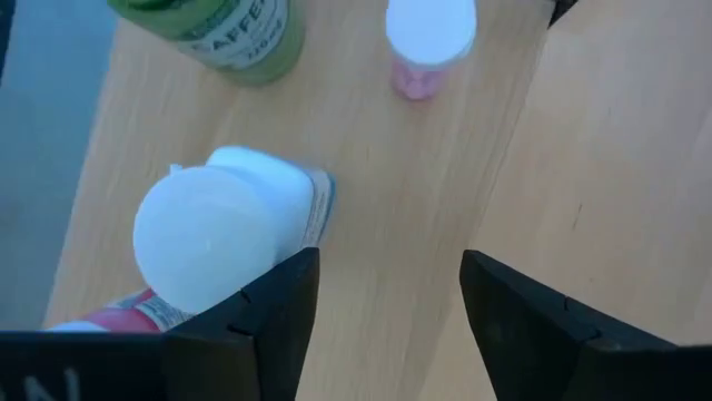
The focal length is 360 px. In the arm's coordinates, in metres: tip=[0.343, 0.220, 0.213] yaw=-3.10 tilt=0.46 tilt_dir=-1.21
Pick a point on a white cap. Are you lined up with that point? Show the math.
White cap: at (204, 224)
Where the gripper would land: (401, 256)
Error right in the picture ~ -0.047 m
Error up in the picture ~ 0.012 m
Picture right, in the arm's axes = (cos(yaw), sin(yaw)) = (cos(-3.10), sin(-3.10)) = (-0.999, -0.042)
Picture up, in the arm's axes = (-sin(yaw), cos(yaw)) = (0.042, -0.999)
Move = error right * picture right + error up * picture up = -0.047 * (-0.999, -0.042) + 0.012 * (0.042, -0.999) = (0.047, -0.010) m
Goal = tip + move = (0.343, 0.220) + (0.047, -0.010) = (0.390, 0.210) m
Length of the move = sqrt(0.047**2 + (-0.010)**2) = 0.048 m
Lined up (within 0.02 m)? 0.048 >= 0.02, so no
